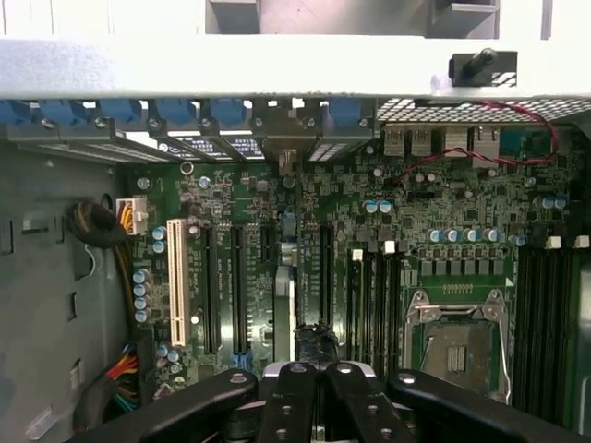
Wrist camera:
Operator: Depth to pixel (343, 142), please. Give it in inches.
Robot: 6.1 inches
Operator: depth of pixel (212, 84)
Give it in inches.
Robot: 4.0 inches
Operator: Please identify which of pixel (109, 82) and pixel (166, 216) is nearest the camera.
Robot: Pixel (109, 82)
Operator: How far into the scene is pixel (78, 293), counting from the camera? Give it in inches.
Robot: 8.0 inches
